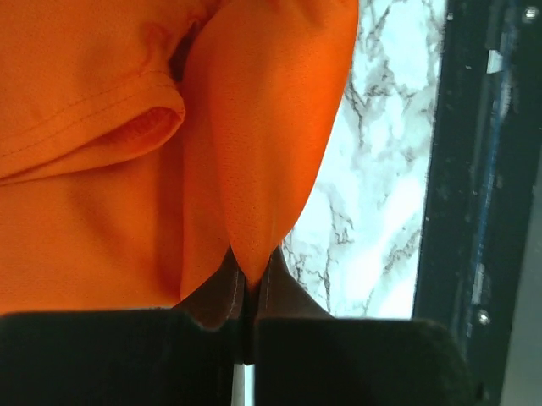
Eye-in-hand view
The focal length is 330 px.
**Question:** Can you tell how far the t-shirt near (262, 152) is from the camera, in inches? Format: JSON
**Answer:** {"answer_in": 4.4}

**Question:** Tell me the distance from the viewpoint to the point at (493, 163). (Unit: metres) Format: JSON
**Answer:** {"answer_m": 0.256}

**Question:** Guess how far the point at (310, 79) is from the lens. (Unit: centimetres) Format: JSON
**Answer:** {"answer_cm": 11.5}

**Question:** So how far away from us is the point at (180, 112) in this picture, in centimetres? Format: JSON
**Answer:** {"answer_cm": 12.6}

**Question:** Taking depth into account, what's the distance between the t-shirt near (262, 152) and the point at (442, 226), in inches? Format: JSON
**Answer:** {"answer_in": 7.6}

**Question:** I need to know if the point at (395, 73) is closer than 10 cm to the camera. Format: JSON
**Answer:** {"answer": false}

